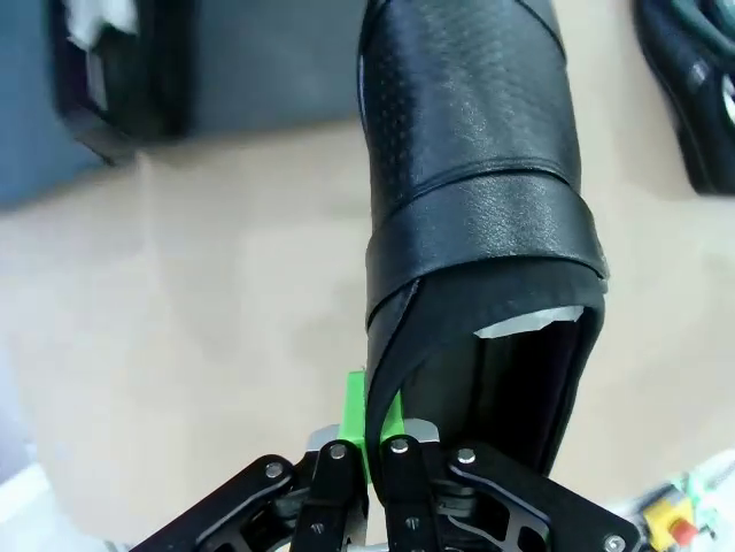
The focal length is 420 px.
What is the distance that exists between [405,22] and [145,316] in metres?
0.327

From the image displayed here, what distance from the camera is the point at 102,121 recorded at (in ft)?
0.568

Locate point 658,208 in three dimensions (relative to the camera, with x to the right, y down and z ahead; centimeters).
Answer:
(27.7, -7.1, 32.8)

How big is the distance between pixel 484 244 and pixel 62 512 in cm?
56.4

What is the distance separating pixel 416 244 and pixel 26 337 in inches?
17.73

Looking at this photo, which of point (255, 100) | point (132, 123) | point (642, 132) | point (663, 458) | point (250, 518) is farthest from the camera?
point (663, 458)

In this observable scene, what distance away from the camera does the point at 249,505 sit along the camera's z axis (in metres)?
0.087

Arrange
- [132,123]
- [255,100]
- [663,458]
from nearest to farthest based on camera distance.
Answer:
[132,123], [255,100], [663,458]

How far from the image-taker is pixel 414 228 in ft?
0.336

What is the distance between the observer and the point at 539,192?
98 mm

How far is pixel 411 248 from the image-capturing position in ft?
0.334

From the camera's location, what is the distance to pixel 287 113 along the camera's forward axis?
10.14 inches

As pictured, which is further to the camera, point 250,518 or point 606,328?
point 606,328

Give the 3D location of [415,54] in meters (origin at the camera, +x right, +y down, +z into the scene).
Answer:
(0.013, -0.067, 0.109)

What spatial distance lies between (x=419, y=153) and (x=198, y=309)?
28.4 centimetres

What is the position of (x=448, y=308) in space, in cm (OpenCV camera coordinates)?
(1.8, 0.6, 9.5)

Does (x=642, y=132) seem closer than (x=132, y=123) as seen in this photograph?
No

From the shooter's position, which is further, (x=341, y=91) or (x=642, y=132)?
(x=642, y=132)

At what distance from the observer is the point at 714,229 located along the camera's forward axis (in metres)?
0.329

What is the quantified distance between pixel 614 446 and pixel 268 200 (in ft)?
1.321

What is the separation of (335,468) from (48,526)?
0.570 meters

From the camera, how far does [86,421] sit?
0.344 metres

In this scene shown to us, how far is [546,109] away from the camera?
0.106 m
